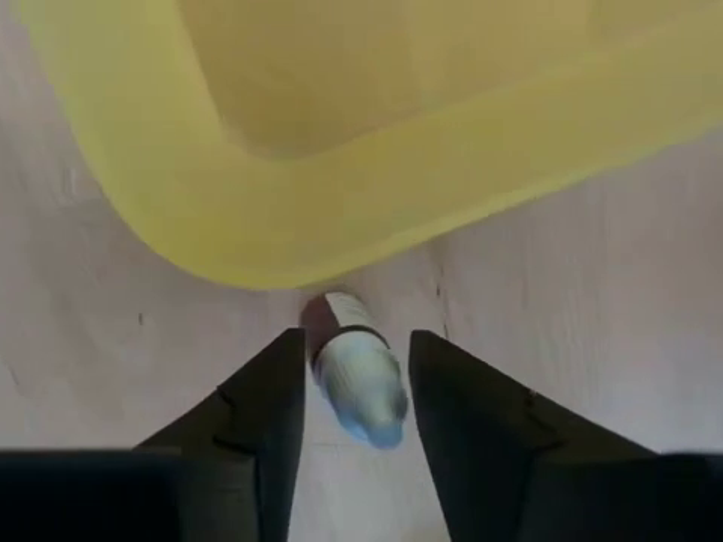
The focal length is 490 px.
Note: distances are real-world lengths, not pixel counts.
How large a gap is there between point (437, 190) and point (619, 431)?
5.23 inches

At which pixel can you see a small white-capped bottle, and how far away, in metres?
(353,369), 0.103 metres

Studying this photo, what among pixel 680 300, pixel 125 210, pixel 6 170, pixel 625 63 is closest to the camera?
pixel 125 210

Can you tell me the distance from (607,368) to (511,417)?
0.336 feet

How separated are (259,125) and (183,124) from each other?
1.8 cm

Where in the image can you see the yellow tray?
(291, 226)

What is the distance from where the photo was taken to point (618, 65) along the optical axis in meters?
0.127

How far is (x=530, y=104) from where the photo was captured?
4.91 inches

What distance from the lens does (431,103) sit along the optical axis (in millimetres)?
120

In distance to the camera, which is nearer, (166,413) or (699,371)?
(166,413)

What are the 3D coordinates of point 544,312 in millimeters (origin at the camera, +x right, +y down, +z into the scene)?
(52, 12, 145)

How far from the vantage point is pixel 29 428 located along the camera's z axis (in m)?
0.124

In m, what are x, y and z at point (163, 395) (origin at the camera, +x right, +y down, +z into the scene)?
(-0.054, 0.034, 0.129)

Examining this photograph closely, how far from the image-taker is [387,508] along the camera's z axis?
0.155 m

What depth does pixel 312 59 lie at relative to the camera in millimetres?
112

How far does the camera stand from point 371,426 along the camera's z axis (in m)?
0.098

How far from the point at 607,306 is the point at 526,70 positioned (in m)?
0.072

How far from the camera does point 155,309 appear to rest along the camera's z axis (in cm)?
12.1

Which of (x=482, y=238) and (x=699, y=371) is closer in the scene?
(x=482, y=238)
